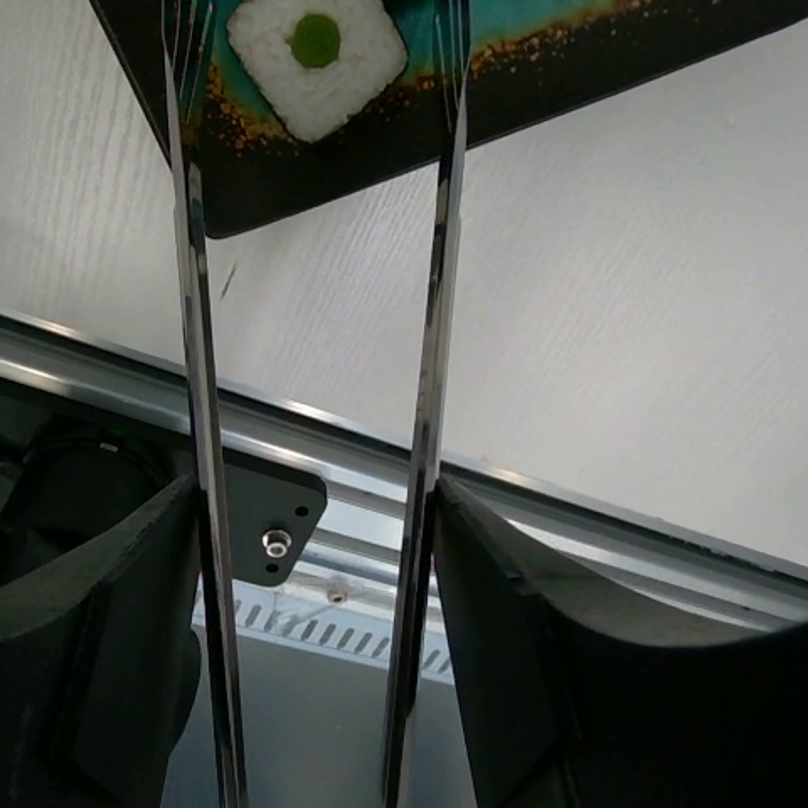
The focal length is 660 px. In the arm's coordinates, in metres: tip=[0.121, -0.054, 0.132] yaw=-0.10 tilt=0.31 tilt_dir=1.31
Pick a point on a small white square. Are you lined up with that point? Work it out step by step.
Small white square: at (313, 100)
Going straight down, the gripper lands at: (308, 288)
Error right in the picture ≈ 0.001 m
Error up in the picture ≈ 0.072 m
Picture right, in the arm's axes = (cos(yaw), sin(yaw)) = (cos(-0.10), sin(-0.10)) = (0.995, -0.100)
Picture up, in the arm's axes = (-sin(yaw), cos(yaw)) = (0.100, 0.995)
Move = error right × picture right + error up × picture up = 0.001 × (0.995, -0.100) + 0.072 × (0.100, 0.995) = (0.008, 0.072) m
Goal = tip + move = (0.121, -0.054) + (0.008, 0.072) = (0.129, 0.018) m
Distance to move = √(0.008² + 0.072²) = 0.072 m
Lined up (within 0.02 m)? 0.072 ≥ 0.02, so no
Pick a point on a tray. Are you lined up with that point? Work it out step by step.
Tray: at (549, 58)
Going straight down, the gripper lands at: (308, 288)
Error right in the picture ≈ 0.074 m
Error up in the picture ≈ 0.082 m
Picture right, in the arm's axes = (cos(yaw), sin(yaw)) = (cos(-0.10), sin(-0.10)) = (0.995, -0.100)
Picture up, in the arm's axes = (-sin(yaw), cos(yaw)) = (0.100, 0.995)
Move = error right × picture right + error up × picture up = 0.074 × (0.995, -0.100) + 0.082 × (0.100, 0.995) = (0.082, 0.074) m
Goal = tip + move = (0.121, -0.054) + (0.082, 0.074) = (0.203, 0.020) m
Distance to move = √(0.082² + 0.074²) = 0.110 m
Lined up (within 0.02 m)? 0.110 ≥ 0.02, so no
